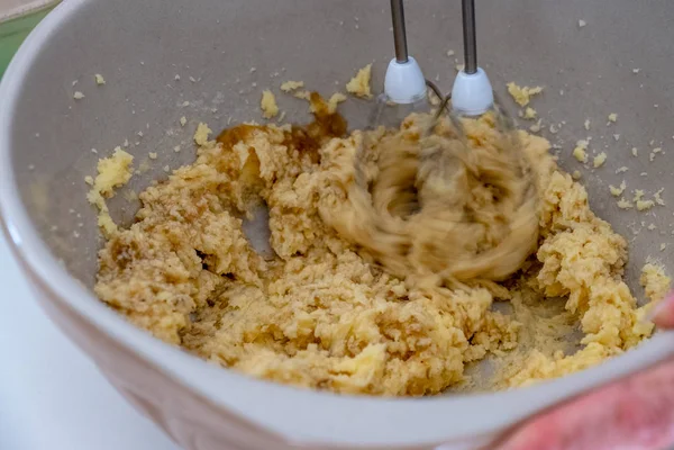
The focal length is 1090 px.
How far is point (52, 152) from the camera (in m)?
0.338
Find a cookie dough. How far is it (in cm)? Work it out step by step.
Location: (356, 271)
Edges: (109, 244), (657, 289)
Apparent span = √((657 − 109)² + (289 − 244)²) = 550 px
True span ≈ 19.2 cm
Distance from the camera = focal length × true span / apparent span = 1090 × 19.2 / 550 = 38.1 cm
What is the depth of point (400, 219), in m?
0.390
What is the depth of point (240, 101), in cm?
40.8
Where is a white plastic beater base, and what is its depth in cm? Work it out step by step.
Location: (472, 93)
Edges: (470, 115), (477, 68)
Apparent span = √((477 − 470)² + (115 − 68)²) = 48 px
True span ≈ 1.5 cm
Distance from the camera = focal length × true span / apparent span = 1090 × 1.5 / 48 = 34.1 cm
